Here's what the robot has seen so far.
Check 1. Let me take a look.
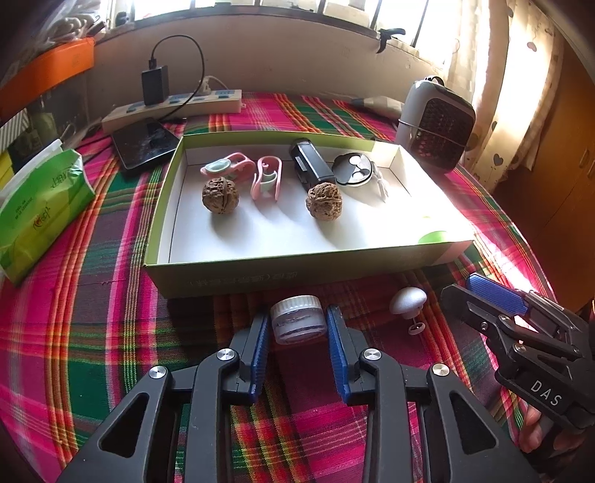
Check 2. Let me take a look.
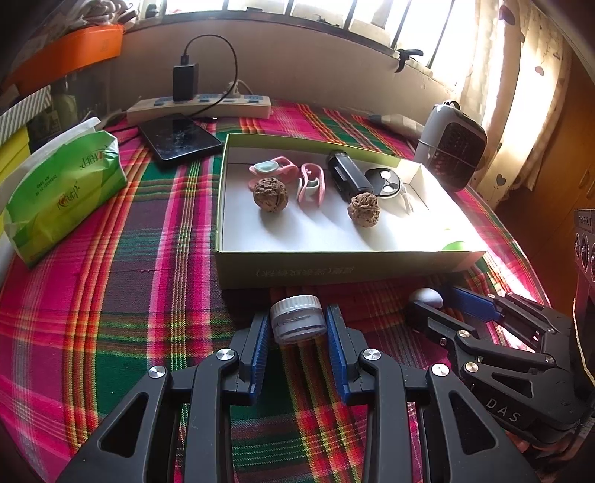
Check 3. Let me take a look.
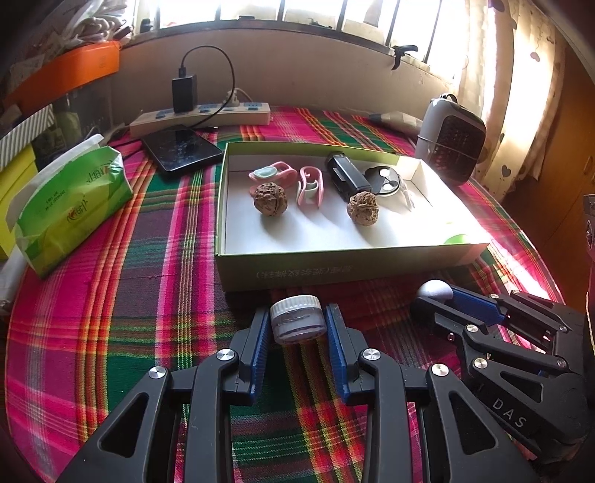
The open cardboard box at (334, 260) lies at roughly 12.9 centimeters from the camera.
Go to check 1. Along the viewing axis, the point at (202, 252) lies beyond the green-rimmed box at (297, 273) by 2.1 centimeters.
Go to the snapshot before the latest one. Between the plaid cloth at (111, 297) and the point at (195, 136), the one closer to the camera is the plaid cloth at (111, 297).
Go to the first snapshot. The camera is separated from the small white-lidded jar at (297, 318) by 10.6 centimeters.
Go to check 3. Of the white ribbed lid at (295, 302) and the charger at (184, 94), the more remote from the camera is the charger.
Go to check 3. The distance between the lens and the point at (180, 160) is 22.2 centimeters.
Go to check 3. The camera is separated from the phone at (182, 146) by 24.6 centimeters.
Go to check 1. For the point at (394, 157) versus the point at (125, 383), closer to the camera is the point at (125, 383).
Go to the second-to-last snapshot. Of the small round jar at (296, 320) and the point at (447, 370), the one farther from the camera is the small round jar at (296, 320).
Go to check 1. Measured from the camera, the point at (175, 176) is 15.6 centimeters away.
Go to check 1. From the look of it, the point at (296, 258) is 11.3 centimeters from the camera.
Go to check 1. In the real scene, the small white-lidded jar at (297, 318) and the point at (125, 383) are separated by 10.8 centimeters, point to point.
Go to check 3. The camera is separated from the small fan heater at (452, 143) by 25.1 centimeters.
